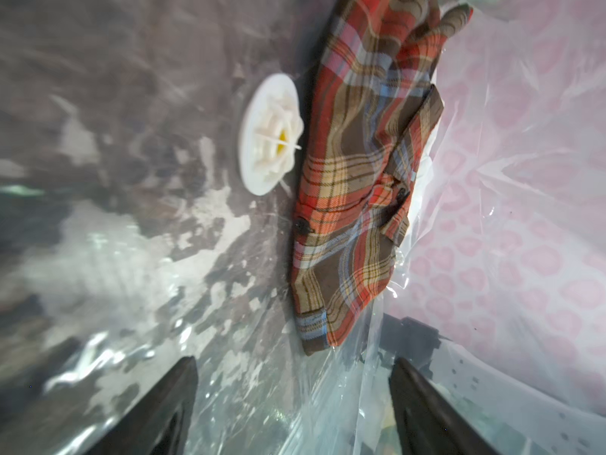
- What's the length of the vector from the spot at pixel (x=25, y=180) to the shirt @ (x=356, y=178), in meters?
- 0.170 m.
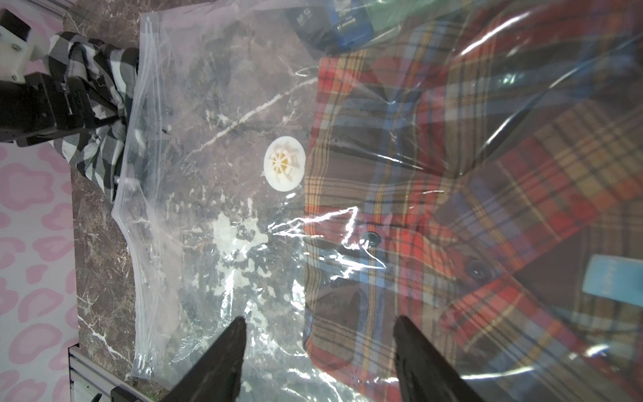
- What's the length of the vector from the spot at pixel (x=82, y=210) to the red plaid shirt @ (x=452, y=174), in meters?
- 0.678 m.
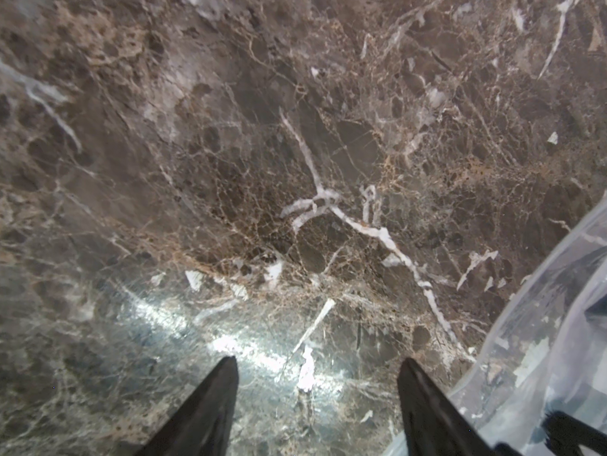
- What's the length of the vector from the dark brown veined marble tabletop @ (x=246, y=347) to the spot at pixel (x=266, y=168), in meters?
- 0.093 m.
